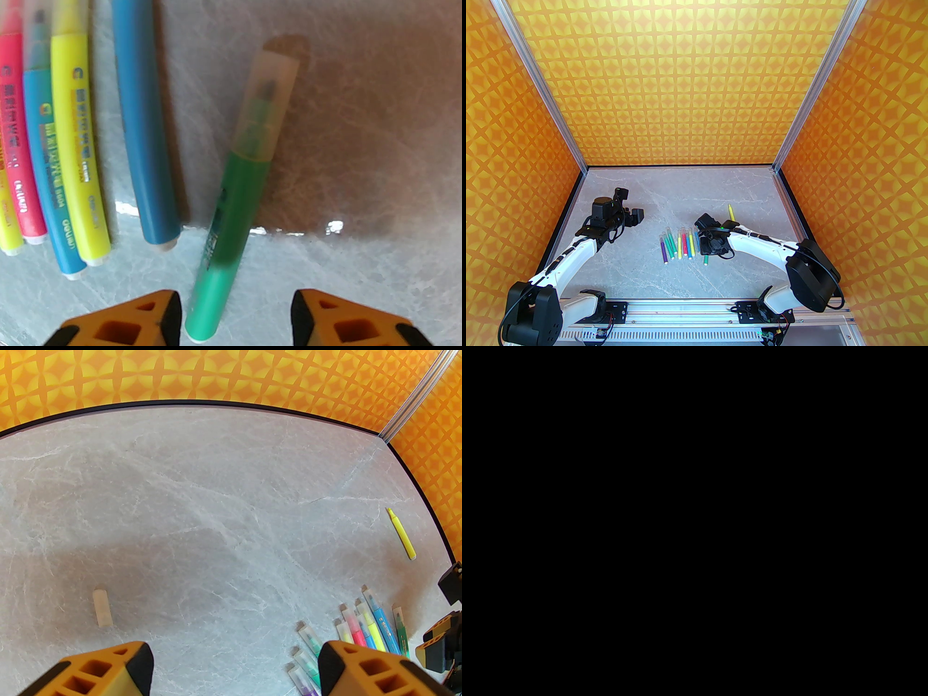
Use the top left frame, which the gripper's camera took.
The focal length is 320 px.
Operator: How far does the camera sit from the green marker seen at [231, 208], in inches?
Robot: 4.4 in
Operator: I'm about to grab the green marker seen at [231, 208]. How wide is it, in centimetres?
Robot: 1.4 cm
